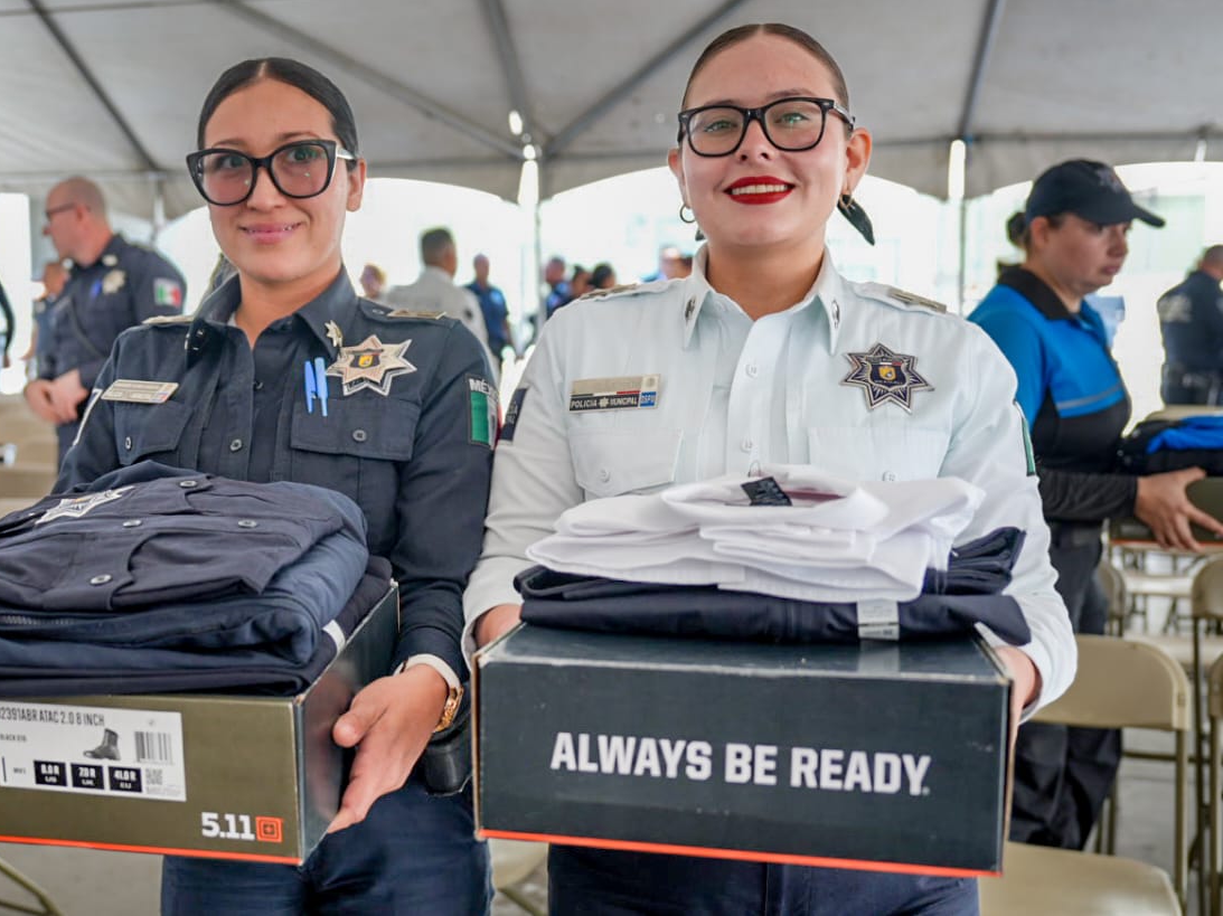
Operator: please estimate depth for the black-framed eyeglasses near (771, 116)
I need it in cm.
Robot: The black-framed eyeglasses near (771, 116) sits about 132.2 centimeters away.
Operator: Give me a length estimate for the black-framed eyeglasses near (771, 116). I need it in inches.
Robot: I'd put the black-framed eyeglasses near (771, 116) at 5.7 inches.
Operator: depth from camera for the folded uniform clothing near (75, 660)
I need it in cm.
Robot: 109.7 centimeters or so.
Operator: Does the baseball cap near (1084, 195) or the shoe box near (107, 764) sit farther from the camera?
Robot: The more distant is the baseball cap.
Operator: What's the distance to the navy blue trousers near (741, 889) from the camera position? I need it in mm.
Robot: The navy blue trousers near (741, 889) sits about 1240 millimeters away.
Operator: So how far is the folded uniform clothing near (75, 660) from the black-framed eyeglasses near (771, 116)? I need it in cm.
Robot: Close to 69.2 centimeters.
